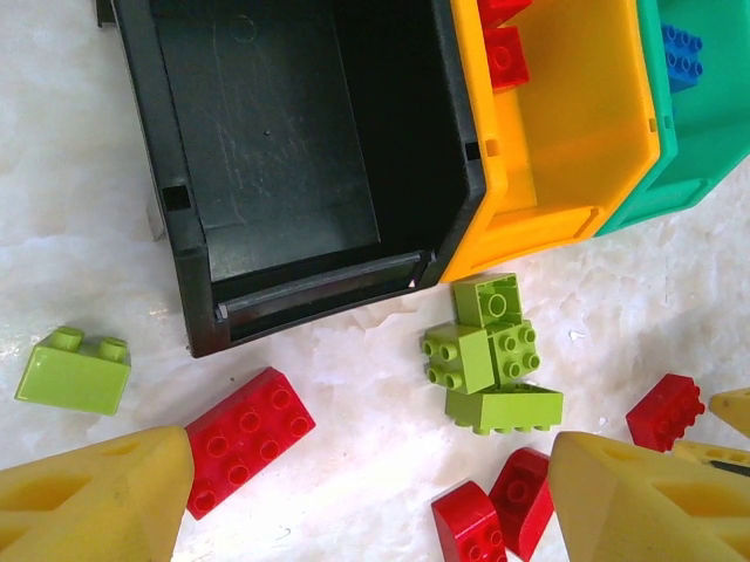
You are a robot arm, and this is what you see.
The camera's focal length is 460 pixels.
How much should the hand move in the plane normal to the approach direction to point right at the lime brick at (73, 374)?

Shift 10.5 cm left and 2.7 cm down.

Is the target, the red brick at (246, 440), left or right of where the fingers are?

Pretty sure it's left.

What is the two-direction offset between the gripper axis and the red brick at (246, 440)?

You'd move 5.5 cm left and 7.9 cm down.

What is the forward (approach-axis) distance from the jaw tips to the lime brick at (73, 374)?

6.1 cm along the approach axis.

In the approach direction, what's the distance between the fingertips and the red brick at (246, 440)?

About 8.2 cm along the axis.

